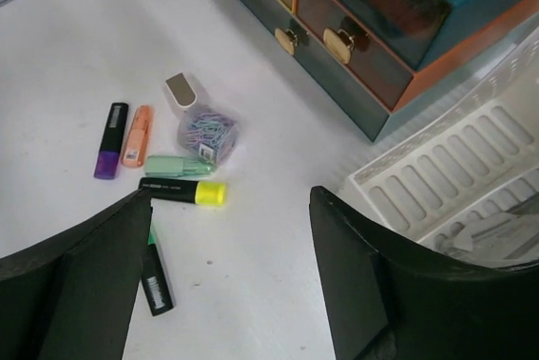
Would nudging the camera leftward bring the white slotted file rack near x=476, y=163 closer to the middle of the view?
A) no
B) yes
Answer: A)
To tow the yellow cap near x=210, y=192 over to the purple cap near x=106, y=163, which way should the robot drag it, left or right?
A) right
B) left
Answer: B)
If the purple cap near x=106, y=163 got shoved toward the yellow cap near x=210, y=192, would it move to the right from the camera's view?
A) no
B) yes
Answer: B)
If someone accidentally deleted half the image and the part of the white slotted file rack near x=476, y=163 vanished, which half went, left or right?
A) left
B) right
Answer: B)
